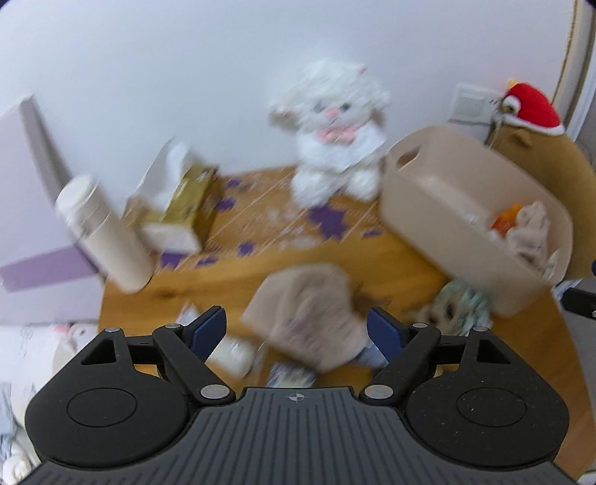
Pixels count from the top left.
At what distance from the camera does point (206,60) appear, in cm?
about 33.3 centimetres
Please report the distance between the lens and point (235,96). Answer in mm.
about 393 millimetres
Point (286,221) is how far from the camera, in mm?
about 432 millimetres
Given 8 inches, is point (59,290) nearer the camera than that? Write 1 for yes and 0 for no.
0
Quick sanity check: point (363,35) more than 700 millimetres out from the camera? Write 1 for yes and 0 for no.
0
